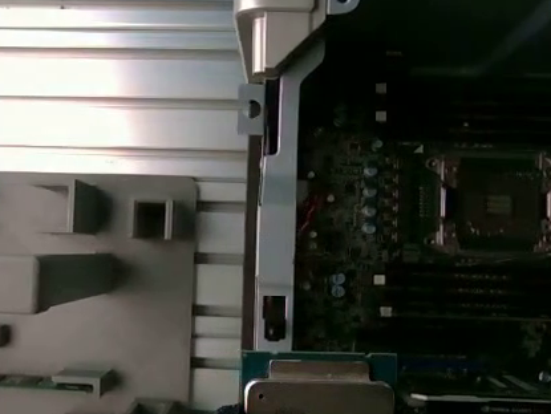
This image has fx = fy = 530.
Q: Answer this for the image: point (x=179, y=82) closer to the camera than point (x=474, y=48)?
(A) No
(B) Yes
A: (A) No
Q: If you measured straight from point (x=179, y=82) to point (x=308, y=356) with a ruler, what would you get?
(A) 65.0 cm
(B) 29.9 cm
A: (B) 29.9 cm
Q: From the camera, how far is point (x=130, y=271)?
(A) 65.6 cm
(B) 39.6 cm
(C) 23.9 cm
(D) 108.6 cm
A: (B) 39.6 cm
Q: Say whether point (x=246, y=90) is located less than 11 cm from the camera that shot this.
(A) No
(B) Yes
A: (A) No
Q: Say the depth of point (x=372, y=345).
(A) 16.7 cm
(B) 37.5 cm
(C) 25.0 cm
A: (B) 37.5 cm
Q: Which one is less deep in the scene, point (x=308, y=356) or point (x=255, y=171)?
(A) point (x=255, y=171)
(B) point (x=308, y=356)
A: (B) point (x=308, y=356)
